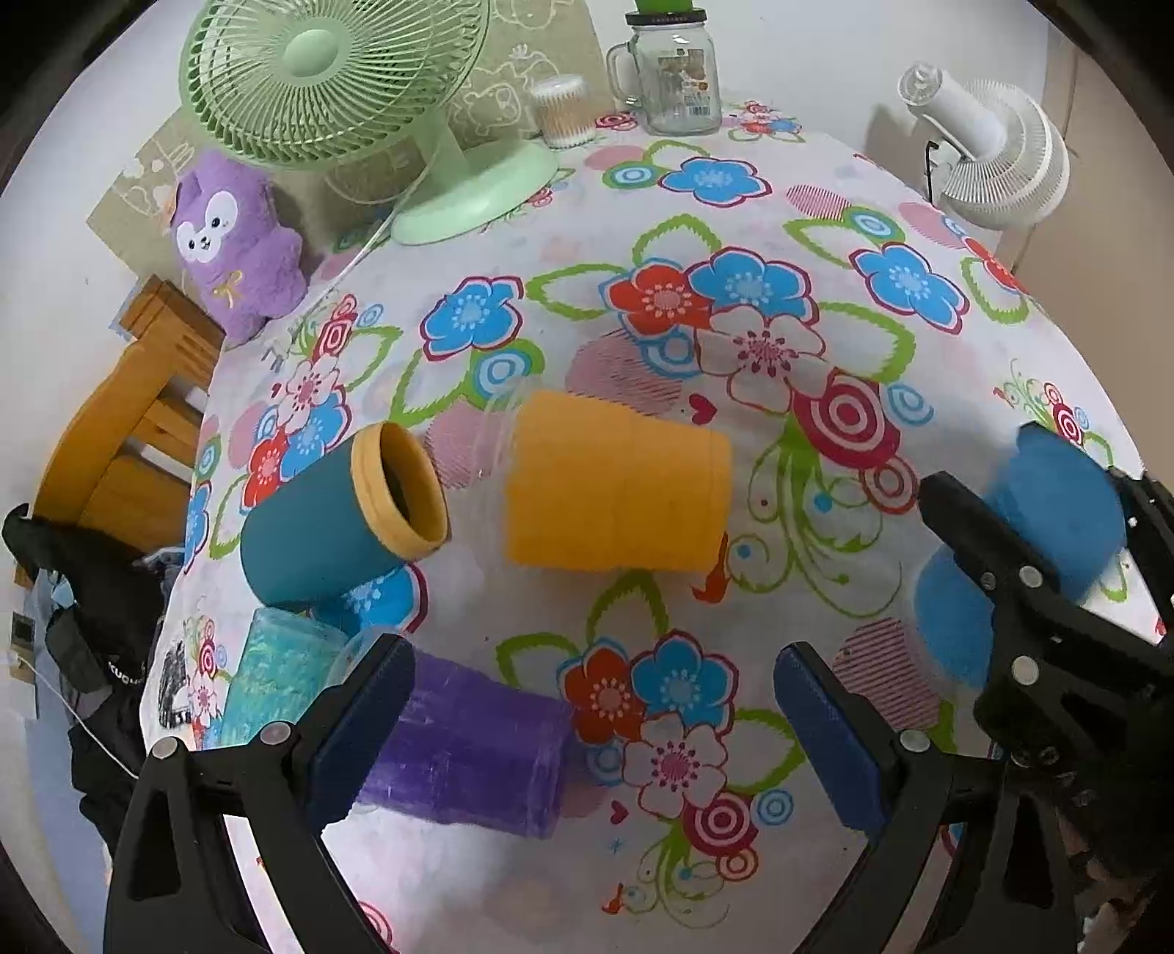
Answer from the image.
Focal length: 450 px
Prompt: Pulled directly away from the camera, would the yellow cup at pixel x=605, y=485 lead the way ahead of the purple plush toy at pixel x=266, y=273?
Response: No.

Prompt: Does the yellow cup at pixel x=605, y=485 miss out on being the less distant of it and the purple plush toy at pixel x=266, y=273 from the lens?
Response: No.

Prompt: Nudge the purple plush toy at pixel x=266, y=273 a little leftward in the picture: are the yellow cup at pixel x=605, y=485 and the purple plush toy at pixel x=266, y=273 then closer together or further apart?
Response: Further apart.

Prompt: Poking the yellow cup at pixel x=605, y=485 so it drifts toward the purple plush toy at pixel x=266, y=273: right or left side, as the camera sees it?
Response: Right.

